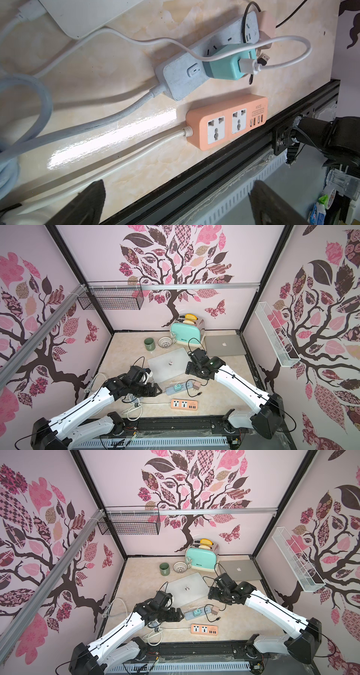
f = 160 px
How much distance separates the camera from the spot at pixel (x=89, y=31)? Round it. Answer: 0.14 m
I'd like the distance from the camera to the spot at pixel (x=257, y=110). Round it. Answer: 0.27 m
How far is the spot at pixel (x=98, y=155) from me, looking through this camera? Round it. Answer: 0.18 m
